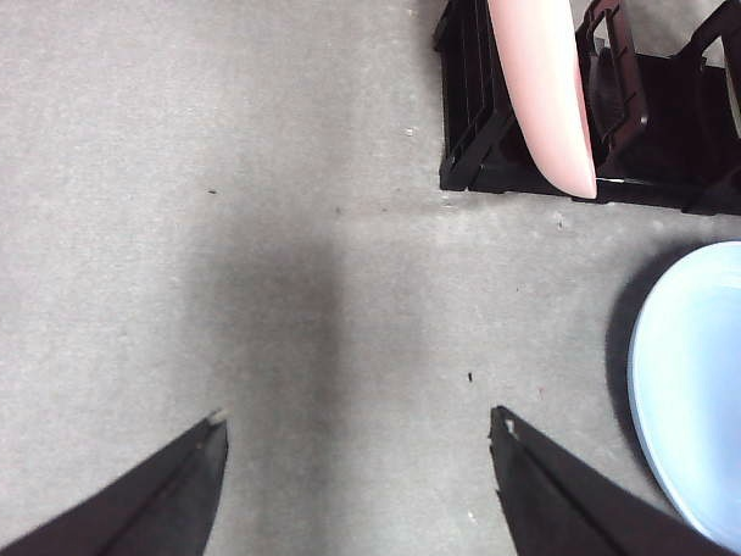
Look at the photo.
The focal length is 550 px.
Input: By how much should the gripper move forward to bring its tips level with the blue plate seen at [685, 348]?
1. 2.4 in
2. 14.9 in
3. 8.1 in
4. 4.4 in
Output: 3. 8.1 in
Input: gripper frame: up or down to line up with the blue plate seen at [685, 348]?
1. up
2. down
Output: 2. down
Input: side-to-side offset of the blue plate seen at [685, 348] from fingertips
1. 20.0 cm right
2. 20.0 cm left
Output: 1. 20.0 cm right
